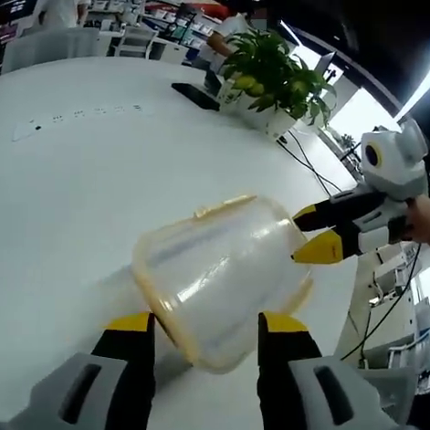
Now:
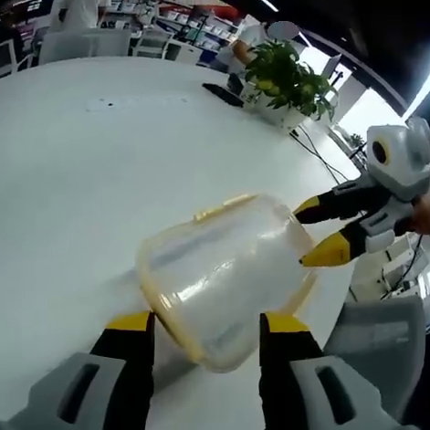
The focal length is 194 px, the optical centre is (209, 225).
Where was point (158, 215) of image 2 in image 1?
[63, 313]
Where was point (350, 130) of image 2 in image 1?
[340, 131]
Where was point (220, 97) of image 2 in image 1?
[191, 99]
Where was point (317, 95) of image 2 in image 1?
[310, 94]
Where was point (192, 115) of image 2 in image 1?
[141, 128]
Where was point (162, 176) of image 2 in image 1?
[73, 245]
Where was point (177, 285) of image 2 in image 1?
moved
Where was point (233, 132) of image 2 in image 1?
[197, 148]
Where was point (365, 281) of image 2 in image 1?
[356, 286]
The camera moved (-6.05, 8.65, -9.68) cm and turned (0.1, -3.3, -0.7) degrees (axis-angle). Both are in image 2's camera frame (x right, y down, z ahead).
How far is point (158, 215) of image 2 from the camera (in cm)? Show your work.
Same point in image 1: (63, 313)
Lens distortion: too large to triangulate
Depth ≈ 22.4 cm
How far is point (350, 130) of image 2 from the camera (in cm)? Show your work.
Same point in image 1: (340, 131)
Lens distortion: too large to triangulate
Depth ≈ 330.3 cm
